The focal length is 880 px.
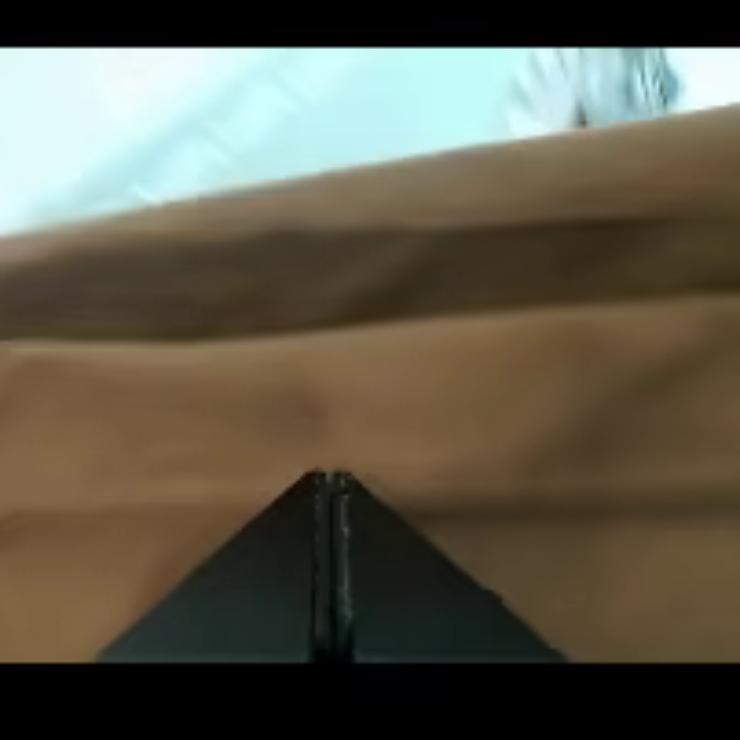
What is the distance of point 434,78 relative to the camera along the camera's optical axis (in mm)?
346

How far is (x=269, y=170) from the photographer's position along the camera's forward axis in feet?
0.967

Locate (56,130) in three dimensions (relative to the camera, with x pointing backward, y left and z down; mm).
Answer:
(-248, 89, -68)

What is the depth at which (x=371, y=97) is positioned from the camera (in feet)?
1.067

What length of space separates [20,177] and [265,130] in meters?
0.086

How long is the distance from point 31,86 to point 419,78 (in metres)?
0.154

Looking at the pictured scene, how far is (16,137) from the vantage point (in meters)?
0.240

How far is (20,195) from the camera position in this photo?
0.240m

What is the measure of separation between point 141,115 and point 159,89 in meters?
0.011

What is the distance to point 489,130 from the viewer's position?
364mm

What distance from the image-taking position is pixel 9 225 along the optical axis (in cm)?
23.8

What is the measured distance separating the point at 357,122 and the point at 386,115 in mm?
15

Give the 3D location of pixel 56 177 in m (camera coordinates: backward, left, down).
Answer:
(-0.247, 0.089, -0.055)

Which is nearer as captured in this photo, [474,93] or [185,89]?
[185,89]

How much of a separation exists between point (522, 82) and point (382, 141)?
86 mm

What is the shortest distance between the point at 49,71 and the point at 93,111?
0.016 metres

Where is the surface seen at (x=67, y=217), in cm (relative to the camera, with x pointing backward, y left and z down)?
(-24.9, 8.6, -4.3)

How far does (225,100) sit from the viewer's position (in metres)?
0.284

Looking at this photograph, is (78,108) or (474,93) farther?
(474,93)

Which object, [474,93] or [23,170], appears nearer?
[23,170]

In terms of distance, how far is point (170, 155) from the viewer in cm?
27.1
